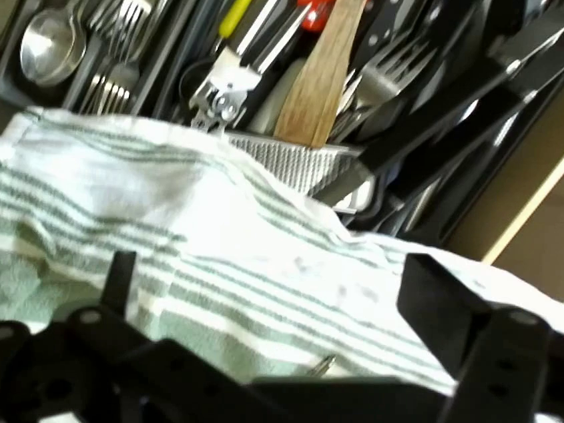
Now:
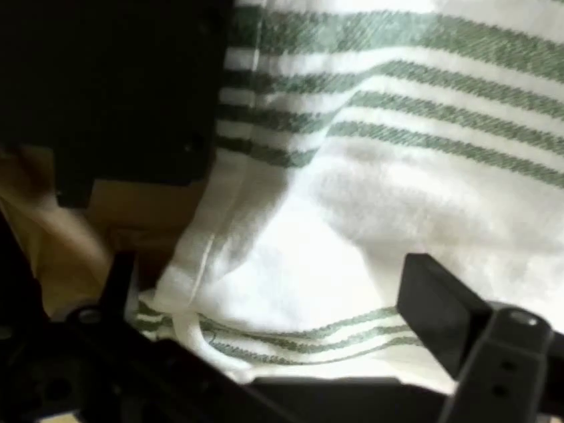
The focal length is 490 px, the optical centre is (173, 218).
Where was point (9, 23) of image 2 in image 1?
out of view
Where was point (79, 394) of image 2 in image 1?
on the gripper
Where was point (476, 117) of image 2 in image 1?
hidden
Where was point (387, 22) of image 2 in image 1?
hidden
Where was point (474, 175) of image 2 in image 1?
hidden
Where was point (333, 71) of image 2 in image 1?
out of view
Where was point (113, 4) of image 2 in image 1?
out of view
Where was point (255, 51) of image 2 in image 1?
out of view
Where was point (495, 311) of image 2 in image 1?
on the gripper
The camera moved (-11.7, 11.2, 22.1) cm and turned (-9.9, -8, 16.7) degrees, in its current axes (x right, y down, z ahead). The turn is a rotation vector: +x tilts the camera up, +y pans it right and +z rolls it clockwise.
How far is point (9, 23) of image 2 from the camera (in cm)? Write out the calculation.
In image 1: out of view, so can't triangulate
Depth by eye ≈ 12.5 cm
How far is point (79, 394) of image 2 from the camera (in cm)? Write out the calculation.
In image 1: it moves with the camera, so can't triangulate
Depth by eye ≈ 11.6 cm
